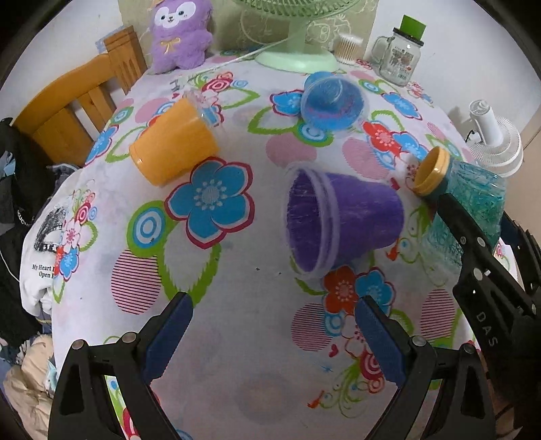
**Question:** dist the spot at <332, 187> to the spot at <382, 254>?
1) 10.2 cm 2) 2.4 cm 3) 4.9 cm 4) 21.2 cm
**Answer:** 1

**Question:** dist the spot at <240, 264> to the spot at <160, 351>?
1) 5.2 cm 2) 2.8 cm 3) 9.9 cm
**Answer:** 3

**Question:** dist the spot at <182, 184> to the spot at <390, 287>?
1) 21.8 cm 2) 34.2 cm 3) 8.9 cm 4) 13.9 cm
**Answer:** 1

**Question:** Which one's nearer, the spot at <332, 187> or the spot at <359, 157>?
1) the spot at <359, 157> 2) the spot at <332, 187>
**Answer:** 2

